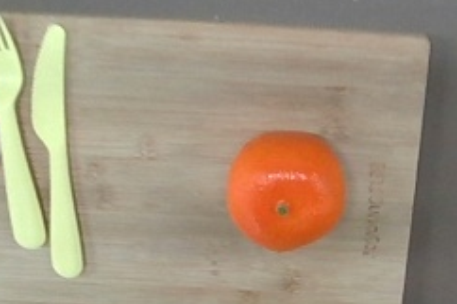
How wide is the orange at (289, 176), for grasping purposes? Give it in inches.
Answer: About 2.8 in.
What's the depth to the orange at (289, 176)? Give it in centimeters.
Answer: About 43.3 cm.
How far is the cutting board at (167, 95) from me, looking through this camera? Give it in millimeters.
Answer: About 472 mm.
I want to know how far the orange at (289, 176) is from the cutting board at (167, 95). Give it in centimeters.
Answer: About 10.5 cm.
